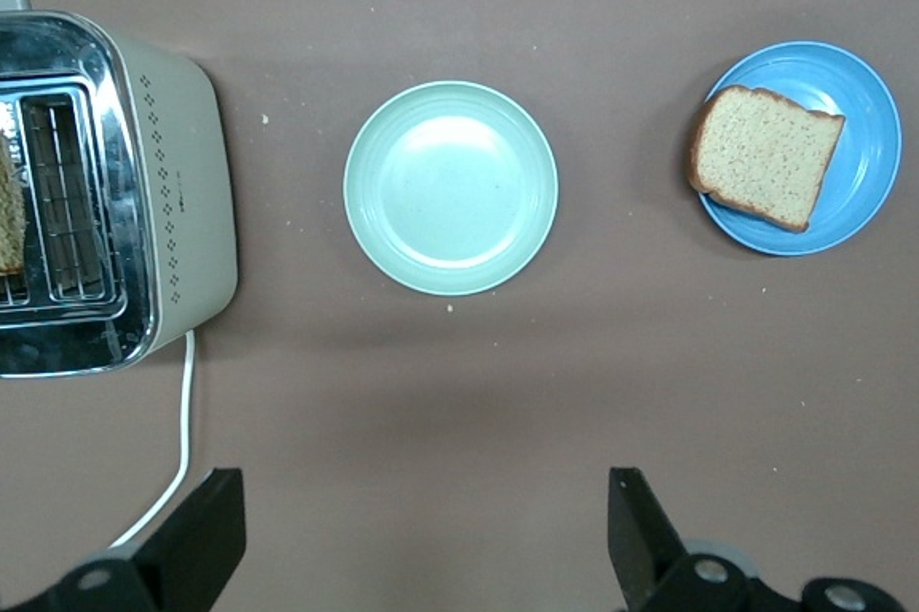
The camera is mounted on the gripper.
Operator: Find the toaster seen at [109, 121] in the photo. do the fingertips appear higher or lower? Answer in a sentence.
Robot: In the photo, the fingertips appear lower than the toaster seen at [109, 121].
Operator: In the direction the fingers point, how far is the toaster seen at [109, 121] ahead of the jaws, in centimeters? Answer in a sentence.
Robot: Looking down the gripper's axis, the fingertips are behind the toaster seen at [109, 121] by 25.4 cm.
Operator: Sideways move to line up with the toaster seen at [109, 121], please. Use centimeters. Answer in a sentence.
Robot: Centering the tool tip on the toaster seen at [109, 121] calls for a sideways translation of 22.8 cm to the left.
